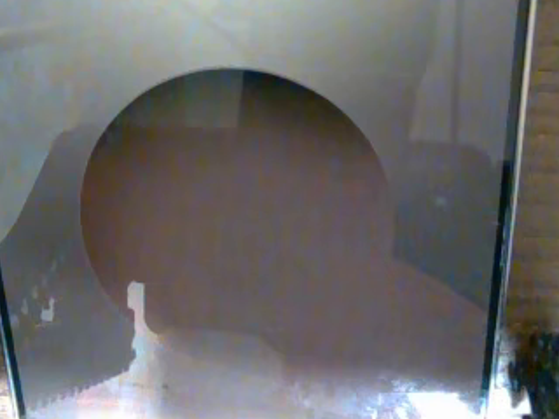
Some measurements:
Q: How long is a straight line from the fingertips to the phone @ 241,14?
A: 5.7 centimetres
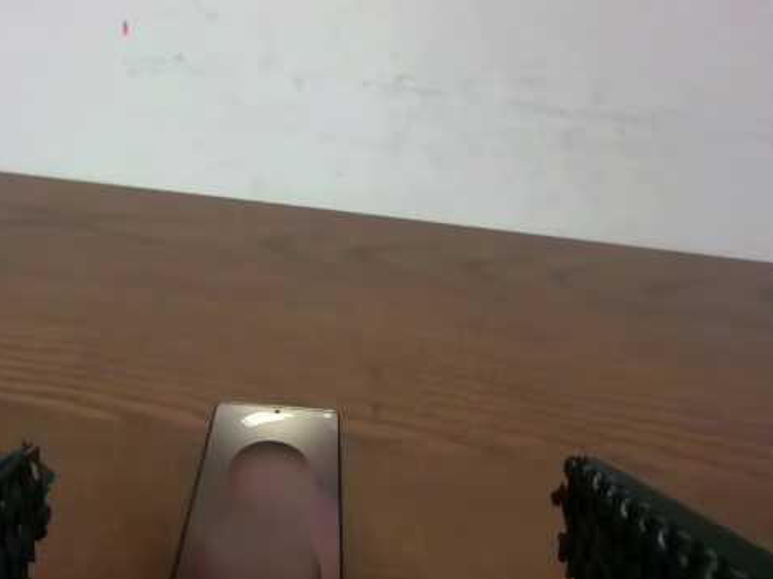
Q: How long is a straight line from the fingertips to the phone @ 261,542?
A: 18.7 centimetres
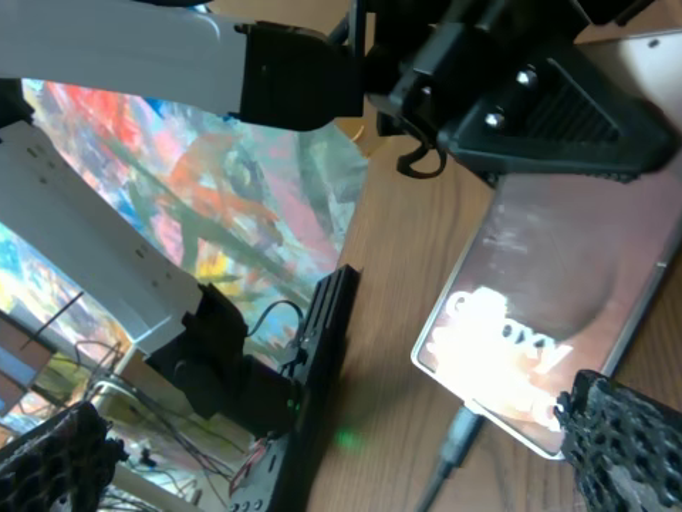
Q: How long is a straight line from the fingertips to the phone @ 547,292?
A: 11.1 centimetres
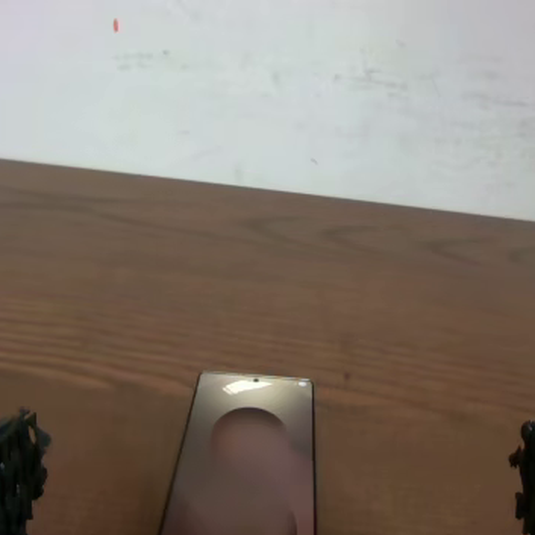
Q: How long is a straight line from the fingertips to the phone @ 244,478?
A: 19.3 centimetres
